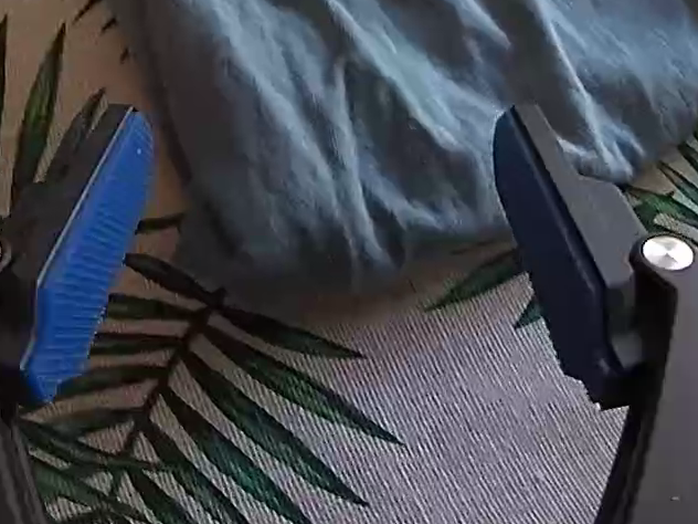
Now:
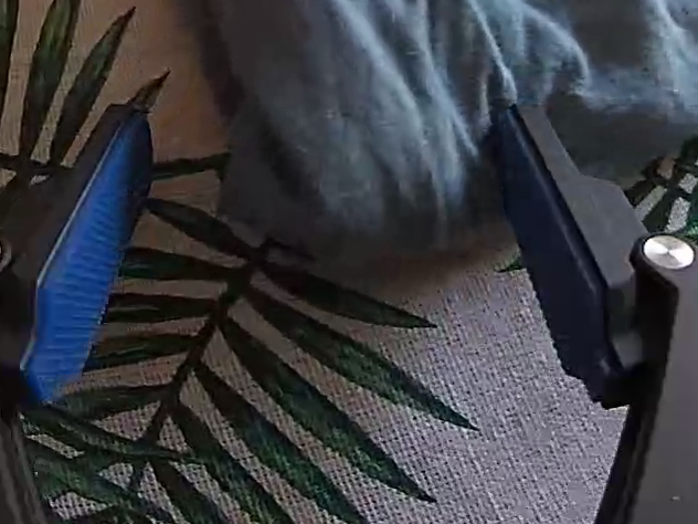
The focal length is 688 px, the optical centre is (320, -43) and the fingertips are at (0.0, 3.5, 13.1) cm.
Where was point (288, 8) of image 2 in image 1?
[221, 102]
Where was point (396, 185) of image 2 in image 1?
[312, 244]
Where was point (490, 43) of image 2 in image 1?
[416, 112]
